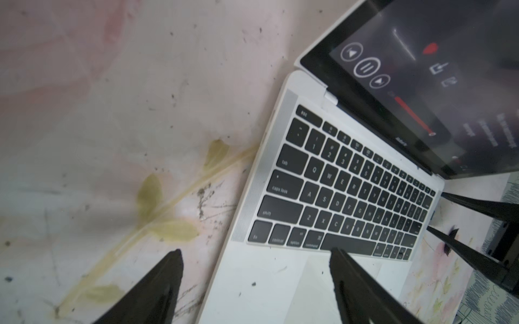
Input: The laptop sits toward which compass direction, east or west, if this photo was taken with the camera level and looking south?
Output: West
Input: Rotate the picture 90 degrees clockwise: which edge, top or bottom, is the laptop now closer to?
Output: Bottom
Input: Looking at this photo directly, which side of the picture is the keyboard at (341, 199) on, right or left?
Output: Right
